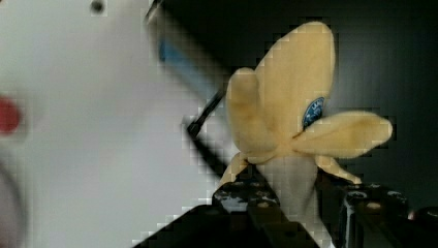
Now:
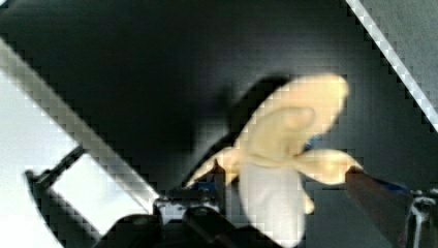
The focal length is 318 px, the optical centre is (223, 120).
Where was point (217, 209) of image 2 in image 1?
on the gripper
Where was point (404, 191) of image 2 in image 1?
on the gripper
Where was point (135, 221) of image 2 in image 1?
on the gripper
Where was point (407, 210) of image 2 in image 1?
on the gripper
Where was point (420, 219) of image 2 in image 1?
on the gripper
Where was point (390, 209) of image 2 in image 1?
on the gripper
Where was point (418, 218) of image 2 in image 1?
on the gripper
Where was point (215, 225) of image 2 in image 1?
on the gripper
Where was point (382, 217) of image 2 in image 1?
on the gripper
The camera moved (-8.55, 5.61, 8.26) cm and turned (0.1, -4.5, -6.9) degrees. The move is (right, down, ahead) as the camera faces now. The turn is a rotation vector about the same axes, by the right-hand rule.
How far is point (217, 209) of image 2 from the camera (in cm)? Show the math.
Same point in image 1: it moves with the camera, so can't triangulate
Estimated depth ≈ 11.3 cm
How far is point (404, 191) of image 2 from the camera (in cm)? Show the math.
Same point in image 1: it moves with the camera, so can't triangulate
Estimated depth ≈ 12.7 cm
